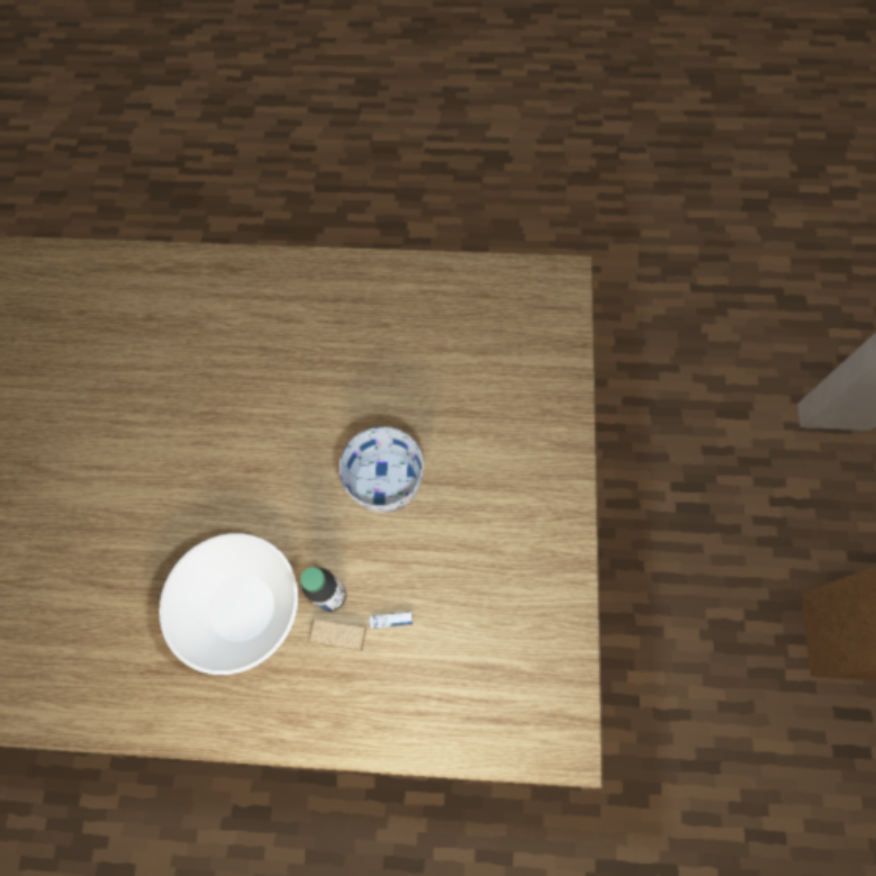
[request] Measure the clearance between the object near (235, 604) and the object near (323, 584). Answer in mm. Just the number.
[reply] 14
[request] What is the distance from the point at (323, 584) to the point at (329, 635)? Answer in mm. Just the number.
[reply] 128
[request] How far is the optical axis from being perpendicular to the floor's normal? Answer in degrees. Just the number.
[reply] 69
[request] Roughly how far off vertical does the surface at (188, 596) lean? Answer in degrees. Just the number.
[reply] 38
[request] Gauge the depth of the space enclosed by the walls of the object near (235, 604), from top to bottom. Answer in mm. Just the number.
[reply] 61
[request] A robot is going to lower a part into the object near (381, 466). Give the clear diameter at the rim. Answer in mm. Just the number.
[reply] 122
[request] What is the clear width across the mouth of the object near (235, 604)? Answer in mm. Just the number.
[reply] 188
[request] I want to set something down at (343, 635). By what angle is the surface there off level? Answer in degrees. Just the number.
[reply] 0
